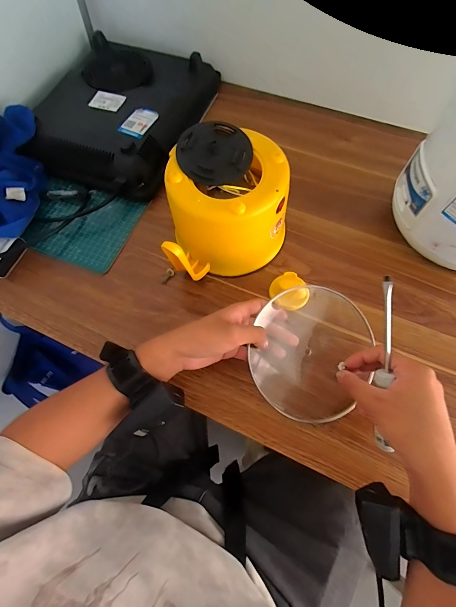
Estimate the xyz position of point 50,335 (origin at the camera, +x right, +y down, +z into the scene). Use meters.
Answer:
(-0.246, 0.044, 0.420)

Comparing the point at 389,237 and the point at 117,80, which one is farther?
the point at 117,80

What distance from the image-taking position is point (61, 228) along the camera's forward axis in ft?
1.596

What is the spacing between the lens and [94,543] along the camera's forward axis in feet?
0.943

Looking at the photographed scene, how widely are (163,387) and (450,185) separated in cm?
39.0

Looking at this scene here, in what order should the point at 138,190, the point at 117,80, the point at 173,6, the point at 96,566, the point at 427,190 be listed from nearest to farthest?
the point at 96,566
the point at 427,190
the point at 138,190
the point at 117,80
the point at 173,6

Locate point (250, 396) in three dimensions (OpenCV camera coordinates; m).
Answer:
(0.028, 0.116, 0.377)

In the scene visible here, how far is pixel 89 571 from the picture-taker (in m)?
0.255

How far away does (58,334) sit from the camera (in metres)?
0.418

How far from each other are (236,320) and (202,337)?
0.148 feet

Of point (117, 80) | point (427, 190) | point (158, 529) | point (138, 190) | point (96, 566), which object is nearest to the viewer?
point (96, 566)

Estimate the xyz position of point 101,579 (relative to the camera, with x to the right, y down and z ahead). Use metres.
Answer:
(-0.105, 0.228, 0.250)

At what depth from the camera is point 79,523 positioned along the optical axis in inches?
11.67

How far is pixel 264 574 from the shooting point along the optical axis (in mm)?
406

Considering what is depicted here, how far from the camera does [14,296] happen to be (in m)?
0.453

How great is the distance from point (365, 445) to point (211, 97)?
0.655m

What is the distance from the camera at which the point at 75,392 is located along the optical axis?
0.335 m

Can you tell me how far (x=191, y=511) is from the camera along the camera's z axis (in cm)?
42.5

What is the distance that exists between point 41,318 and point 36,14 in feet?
1.722

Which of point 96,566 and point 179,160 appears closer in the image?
point 96,566

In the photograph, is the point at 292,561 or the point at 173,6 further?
the point at 173,6

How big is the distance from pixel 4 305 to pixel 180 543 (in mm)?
398

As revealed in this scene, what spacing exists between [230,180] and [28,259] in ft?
1.121
